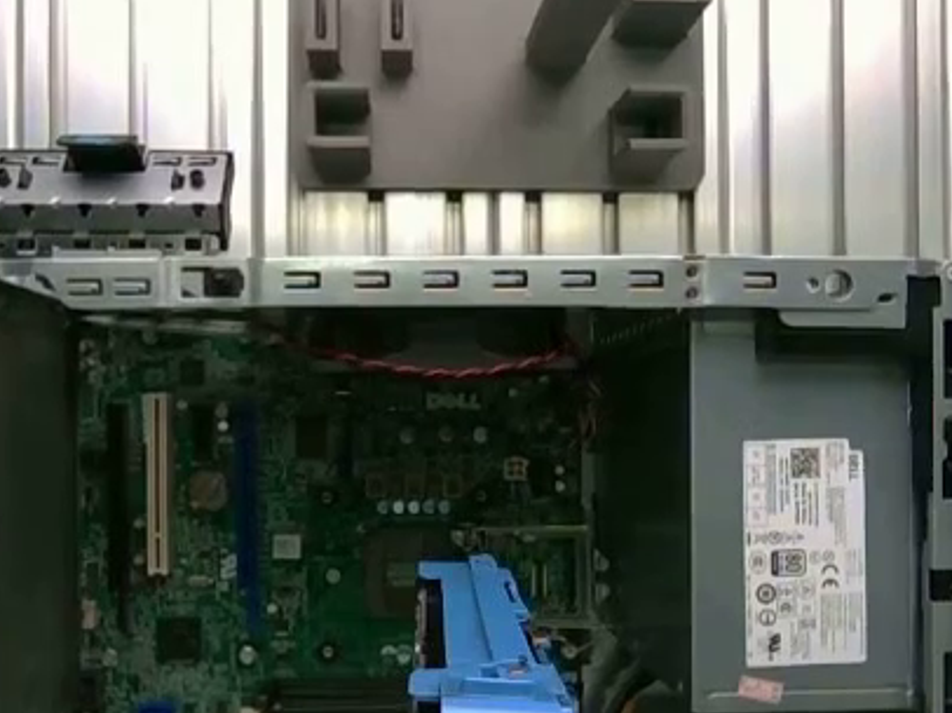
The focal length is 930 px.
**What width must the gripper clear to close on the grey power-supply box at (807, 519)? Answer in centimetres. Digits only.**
7.8

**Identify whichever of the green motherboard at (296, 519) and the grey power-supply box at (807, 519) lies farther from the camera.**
green motherboard

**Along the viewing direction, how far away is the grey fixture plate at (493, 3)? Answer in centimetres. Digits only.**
46.3

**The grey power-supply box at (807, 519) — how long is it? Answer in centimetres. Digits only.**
11.8

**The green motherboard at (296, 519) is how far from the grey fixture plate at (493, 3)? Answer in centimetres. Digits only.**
27.5

